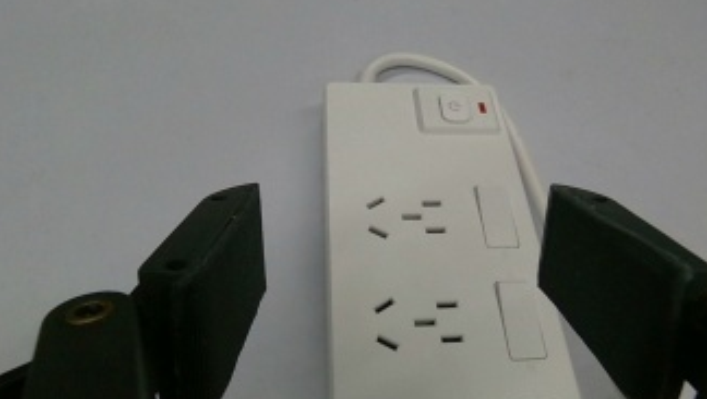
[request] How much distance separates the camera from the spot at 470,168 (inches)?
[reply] 8.1
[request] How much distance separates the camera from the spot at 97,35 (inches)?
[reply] 10.9
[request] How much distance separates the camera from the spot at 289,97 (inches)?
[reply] 10.1
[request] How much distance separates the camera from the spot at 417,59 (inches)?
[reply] 10.5
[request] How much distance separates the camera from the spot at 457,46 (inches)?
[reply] 11.2
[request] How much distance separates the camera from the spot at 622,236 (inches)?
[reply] 3.2
